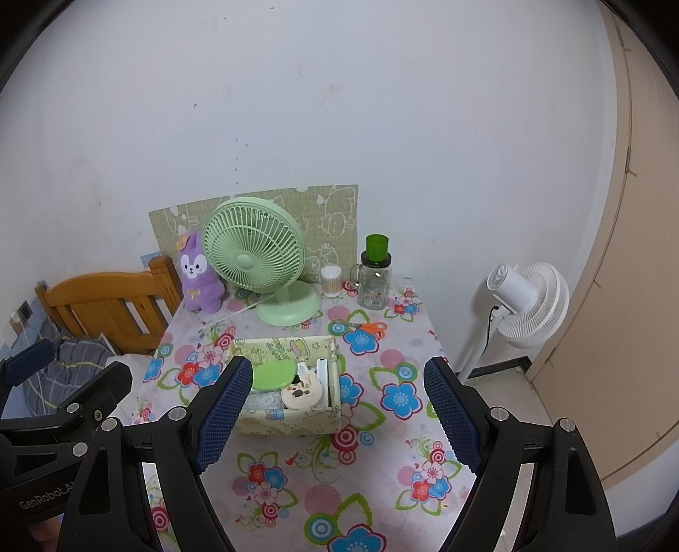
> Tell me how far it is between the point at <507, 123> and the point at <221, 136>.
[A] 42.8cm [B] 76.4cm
[B]
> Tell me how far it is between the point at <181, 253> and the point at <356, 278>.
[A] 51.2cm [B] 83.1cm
[A]
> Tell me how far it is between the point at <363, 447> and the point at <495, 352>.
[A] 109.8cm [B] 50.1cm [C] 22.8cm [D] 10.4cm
[A]
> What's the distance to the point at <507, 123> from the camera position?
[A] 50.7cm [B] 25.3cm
[A]
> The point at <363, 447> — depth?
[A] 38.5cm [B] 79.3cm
[A]
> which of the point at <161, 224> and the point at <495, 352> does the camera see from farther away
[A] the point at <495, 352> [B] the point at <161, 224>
[A]
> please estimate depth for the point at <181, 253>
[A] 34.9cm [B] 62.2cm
[B]
